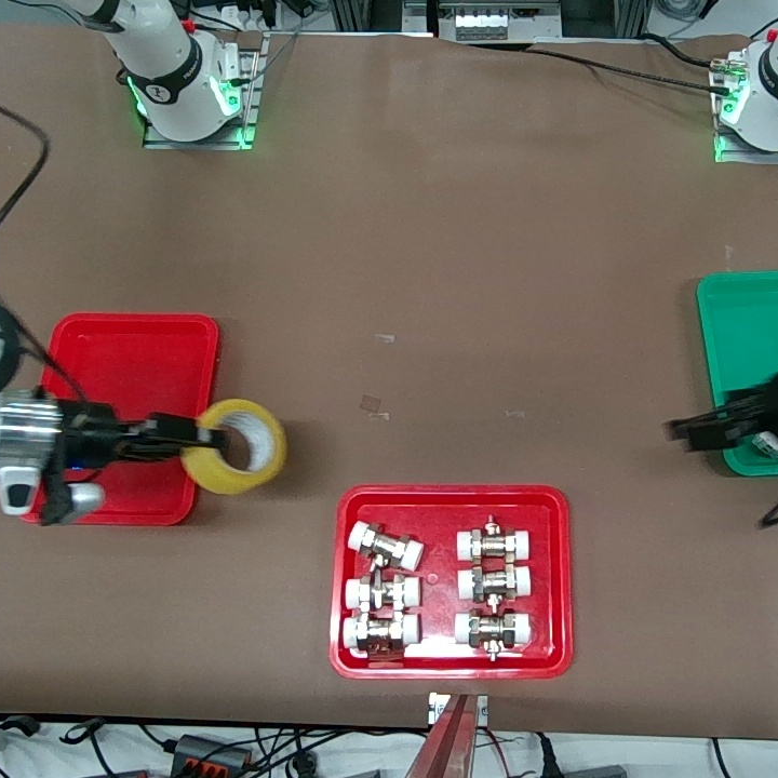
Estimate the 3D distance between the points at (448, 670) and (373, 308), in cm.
57.2
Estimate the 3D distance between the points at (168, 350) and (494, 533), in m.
0.60
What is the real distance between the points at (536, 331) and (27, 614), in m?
0.86
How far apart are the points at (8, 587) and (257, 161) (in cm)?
78.8
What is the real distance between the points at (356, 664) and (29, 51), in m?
1.28
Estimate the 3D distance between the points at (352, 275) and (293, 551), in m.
0.46
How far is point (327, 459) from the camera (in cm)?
108.2
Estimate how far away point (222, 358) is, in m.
1.13
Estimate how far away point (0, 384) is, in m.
0.62
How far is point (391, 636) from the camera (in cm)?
95.9
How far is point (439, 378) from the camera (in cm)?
112.5
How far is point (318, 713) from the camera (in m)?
0.97
